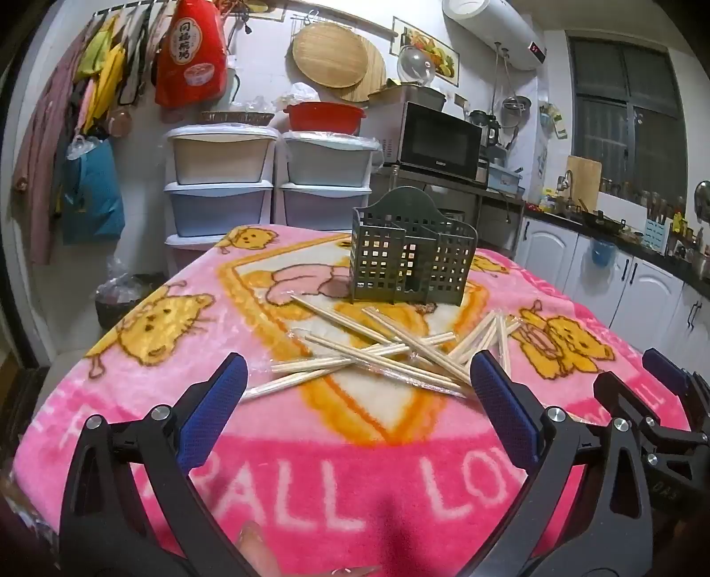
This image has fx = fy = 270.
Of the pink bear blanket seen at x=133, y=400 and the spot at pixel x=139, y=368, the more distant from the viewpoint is the spot at pixel x=139, y=368.
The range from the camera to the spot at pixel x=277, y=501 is 0.118 meters.
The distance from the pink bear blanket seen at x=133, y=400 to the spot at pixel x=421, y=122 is 1.130 meters.
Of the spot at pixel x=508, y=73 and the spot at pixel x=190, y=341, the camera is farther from the spot at pixel x=508, y=73.
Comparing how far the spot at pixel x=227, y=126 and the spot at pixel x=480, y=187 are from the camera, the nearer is the spot at pixel x=227, y=126.
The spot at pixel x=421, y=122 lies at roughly 0.909 meters from the camera.
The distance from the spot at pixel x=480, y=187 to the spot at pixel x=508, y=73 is 1.292 meters.
